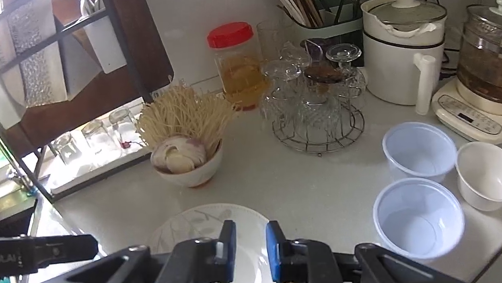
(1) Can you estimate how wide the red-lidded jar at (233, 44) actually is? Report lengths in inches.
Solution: 3.4 inches.
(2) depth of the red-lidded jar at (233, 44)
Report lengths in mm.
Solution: 547 millimetres.
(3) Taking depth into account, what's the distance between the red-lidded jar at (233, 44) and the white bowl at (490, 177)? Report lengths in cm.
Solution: 51.8 centimetres.
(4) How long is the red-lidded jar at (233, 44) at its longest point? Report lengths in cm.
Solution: 18.5 centimetres.
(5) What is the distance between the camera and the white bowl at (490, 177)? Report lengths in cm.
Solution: 35.4 centimetres.
